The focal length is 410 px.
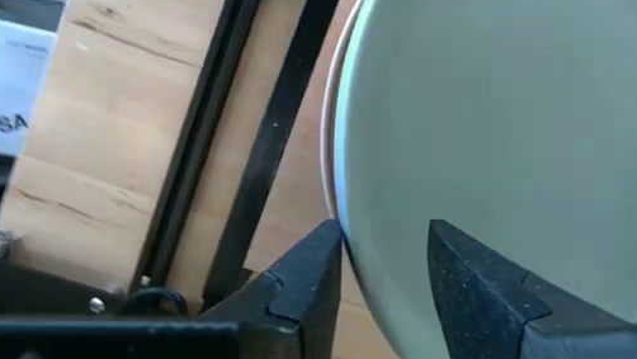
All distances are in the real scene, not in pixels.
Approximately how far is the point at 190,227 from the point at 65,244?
0.098 m

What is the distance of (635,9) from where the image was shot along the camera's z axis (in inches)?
5.56

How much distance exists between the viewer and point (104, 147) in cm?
32.7

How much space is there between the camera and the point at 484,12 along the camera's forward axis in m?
0.125

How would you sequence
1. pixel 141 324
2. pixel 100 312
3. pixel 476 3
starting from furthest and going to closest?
pixel 100 312 → pixel 476 3 → pixel 141 324

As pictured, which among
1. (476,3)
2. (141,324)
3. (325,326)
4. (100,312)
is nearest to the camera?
(141,324)

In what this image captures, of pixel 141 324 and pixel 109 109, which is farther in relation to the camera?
pixel 109 109

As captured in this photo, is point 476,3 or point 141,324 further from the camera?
point 476,3

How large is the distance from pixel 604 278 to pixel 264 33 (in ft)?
0.879

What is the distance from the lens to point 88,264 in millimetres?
338

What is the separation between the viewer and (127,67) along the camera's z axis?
320 mm

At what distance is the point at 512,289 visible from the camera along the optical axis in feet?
0.217

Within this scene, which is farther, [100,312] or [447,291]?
[100,312]

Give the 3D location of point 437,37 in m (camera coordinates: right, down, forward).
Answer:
(0.036, -0.043, 0.121)

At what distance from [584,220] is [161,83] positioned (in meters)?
0.293

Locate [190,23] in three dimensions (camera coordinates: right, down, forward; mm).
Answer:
(-96, -118, 315)

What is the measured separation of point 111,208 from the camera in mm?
332

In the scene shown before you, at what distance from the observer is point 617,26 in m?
0.141

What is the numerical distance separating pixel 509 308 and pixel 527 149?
9.7cm

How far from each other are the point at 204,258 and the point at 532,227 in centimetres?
25.7

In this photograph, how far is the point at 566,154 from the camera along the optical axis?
0.146m

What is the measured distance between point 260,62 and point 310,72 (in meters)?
0.182

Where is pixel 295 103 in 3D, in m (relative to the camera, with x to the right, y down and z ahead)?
(-0.008, -0.027, 0.148)
